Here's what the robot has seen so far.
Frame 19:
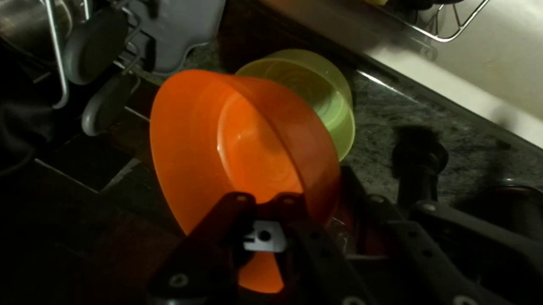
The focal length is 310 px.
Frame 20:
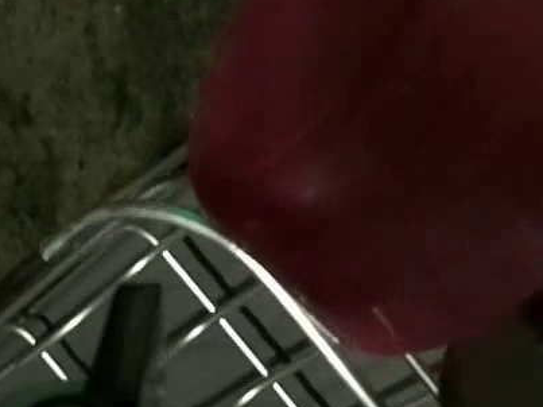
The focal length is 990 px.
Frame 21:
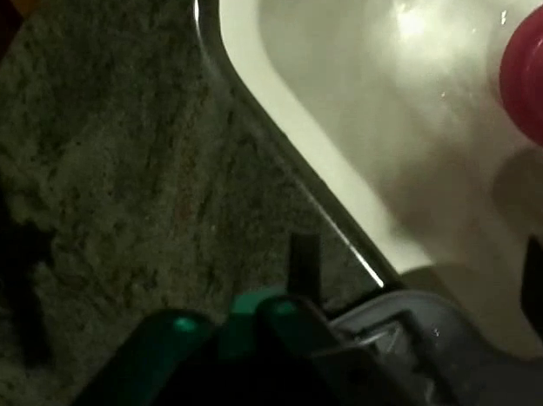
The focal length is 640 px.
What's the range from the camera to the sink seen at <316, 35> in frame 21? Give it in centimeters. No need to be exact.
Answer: 48
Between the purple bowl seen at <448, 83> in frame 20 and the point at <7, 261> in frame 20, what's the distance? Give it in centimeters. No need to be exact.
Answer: 35
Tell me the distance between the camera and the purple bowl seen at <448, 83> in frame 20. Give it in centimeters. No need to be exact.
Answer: 17
